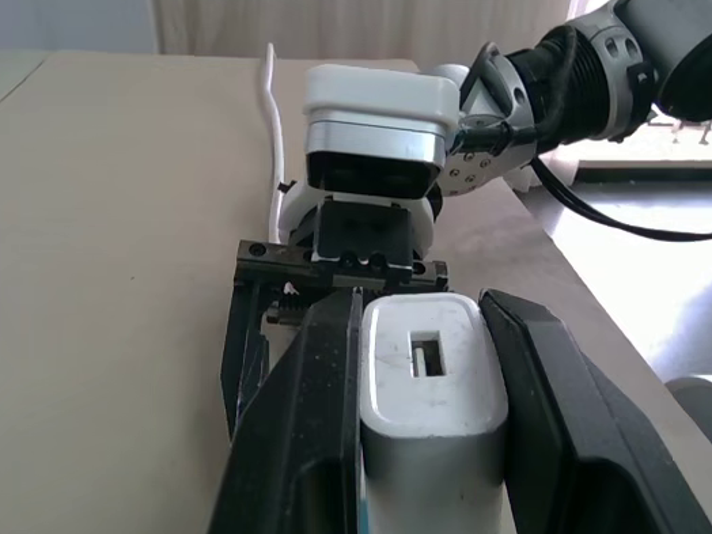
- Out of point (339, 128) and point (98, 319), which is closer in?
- point (339, 128)
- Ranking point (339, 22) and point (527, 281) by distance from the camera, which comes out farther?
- point (339, 22)
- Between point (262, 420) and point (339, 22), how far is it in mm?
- 1283 millimeters
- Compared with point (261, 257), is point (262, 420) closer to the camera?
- yes
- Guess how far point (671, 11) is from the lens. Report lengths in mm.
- 255 millimeters
